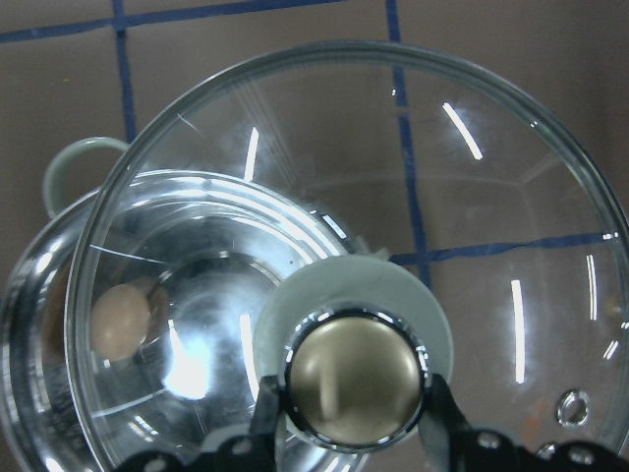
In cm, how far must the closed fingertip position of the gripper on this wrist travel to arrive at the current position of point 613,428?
11.5

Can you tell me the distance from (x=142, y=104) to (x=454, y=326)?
1.109ft

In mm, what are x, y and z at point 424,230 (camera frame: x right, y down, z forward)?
(94, -5, 400)

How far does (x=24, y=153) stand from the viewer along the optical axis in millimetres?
408

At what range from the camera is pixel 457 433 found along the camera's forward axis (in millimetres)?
117

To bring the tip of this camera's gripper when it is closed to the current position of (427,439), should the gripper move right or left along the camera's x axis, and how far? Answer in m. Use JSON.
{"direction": "right", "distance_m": 0.023}

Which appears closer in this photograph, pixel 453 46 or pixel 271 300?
pixel 271 300

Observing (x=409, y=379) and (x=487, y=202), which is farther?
(x=487, y=202)

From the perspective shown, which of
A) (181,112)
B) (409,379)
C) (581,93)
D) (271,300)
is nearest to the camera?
(409,379)

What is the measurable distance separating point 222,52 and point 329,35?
3.76 inches

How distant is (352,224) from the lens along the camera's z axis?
1.316ft

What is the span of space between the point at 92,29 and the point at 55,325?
271mm

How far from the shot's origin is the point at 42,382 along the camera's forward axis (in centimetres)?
28.4

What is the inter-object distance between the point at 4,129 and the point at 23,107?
0.026 m

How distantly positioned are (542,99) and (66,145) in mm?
421

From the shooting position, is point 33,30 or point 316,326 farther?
point 33,30

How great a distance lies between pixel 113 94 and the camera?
406 millimetres

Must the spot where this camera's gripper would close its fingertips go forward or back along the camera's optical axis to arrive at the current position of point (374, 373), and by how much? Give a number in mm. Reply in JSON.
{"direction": "back", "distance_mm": 25}

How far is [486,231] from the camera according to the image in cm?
39.9

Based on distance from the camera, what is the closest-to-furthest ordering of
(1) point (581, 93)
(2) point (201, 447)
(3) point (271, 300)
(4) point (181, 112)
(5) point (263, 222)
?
(3) point (271, 300) < (4) point (181, 112) < (2) point (201, 447) < (5) point (263, 222) < (1) point (581, 93)

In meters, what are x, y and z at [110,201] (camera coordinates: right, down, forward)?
(-0.088, -0.015, 0.195)

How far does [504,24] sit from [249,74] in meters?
0.308

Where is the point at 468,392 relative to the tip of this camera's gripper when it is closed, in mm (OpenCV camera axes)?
(121, 79, 239)

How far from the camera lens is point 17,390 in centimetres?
27.7

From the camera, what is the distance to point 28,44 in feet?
1.337

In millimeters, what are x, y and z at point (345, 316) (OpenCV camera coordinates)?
(9, 24, 140)

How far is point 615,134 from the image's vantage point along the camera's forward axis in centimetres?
39.6
